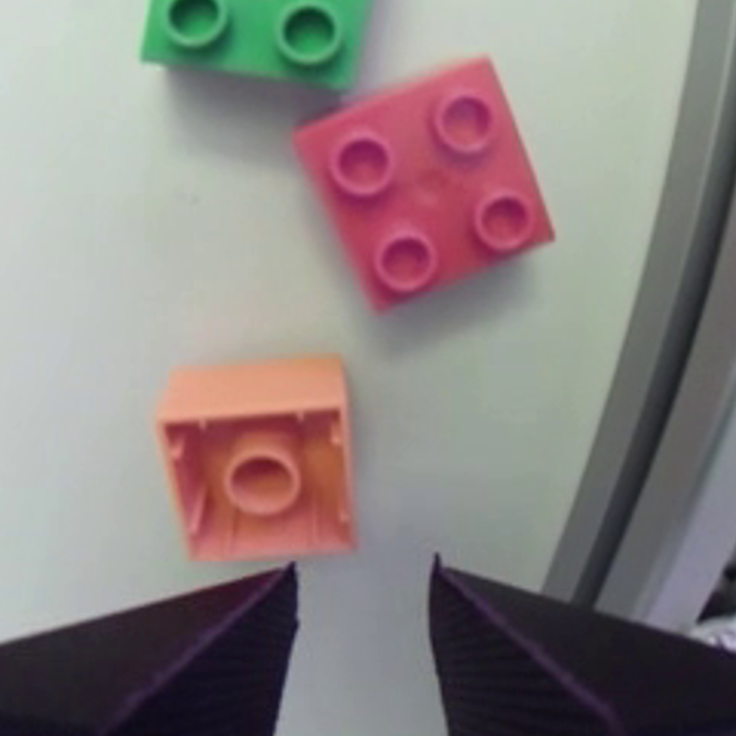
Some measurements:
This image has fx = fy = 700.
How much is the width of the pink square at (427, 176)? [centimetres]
3.1 centimetres
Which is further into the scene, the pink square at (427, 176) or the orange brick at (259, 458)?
the orange brick
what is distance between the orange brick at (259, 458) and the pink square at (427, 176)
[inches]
2.2 inches
